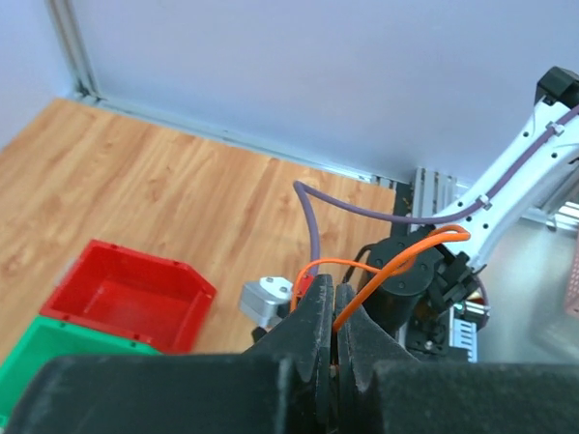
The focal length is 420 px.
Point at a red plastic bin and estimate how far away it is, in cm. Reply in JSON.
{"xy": [136, 295], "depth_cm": 61.8}
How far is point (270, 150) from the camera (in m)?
0.904
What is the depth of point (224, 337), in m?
0.610
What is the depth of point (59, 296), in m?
0.522
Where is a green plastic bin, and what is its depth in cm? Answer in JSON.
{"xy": [53, 338], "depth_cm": 52.2}
